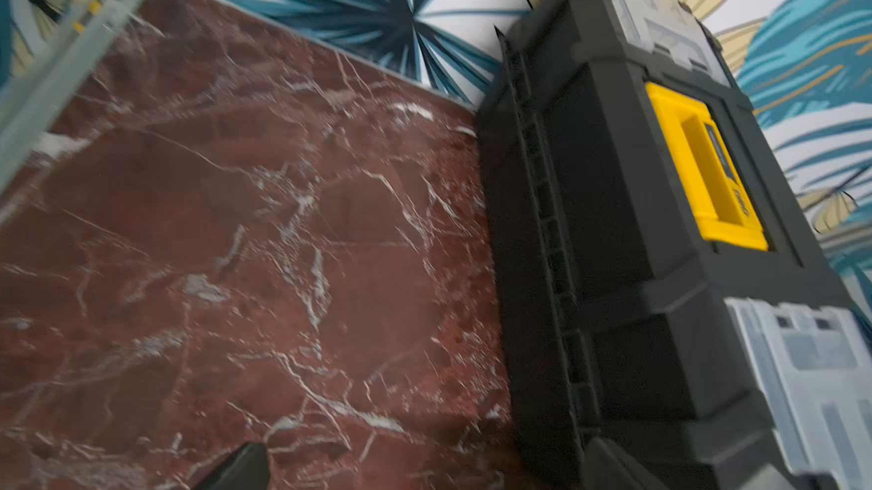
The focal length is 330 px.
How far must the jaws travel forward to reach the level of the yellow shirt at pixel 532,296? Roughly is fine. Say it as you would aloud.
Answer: no yellow shirt in view
I need to point straight at the toolbox at pixel 620,227. How much left/right, how much up/down? Roughly is fine. Say it as you would aloud.
Answer: right: twelve centimetres, up: one centimetre
